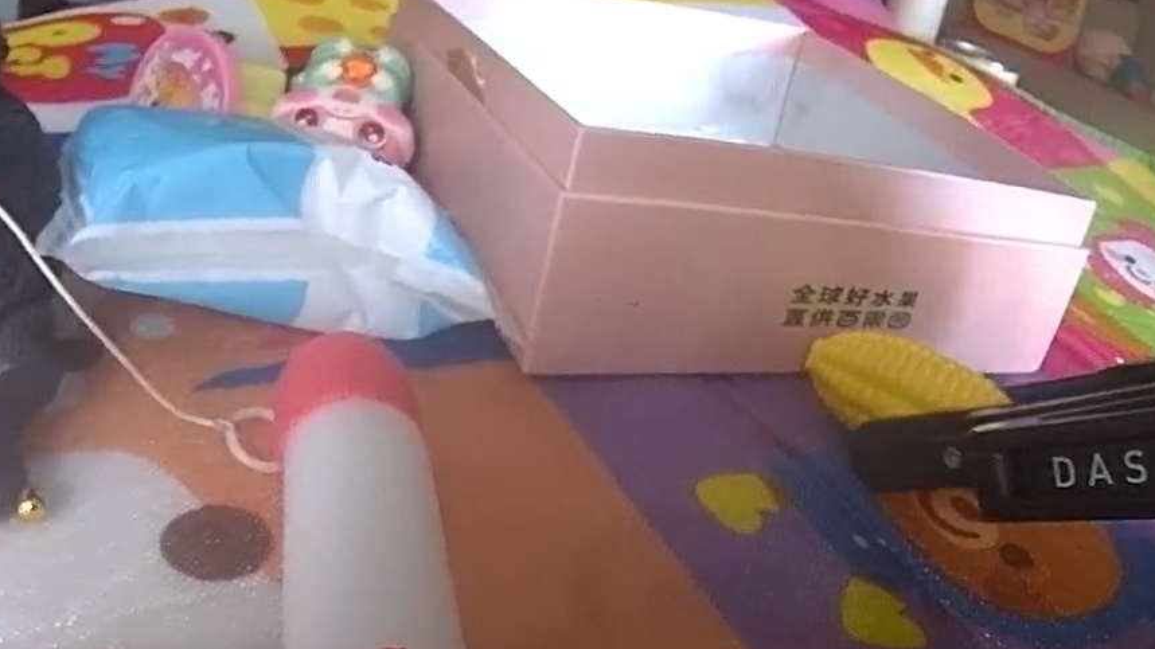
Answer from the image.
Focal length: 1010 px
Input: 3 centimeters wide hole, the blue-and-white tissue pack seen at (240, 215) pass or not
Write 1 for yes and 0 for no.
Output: 0
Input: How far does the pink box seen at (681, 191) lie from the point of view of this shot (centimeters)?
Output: About 23.7 centimeters.
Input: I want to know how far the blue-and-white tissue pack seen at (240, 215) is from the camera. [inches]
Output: About 8.7 inches.
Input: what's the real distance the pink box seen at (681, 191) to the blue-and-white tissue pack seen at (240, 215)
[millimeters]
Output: About 105 millimeters.
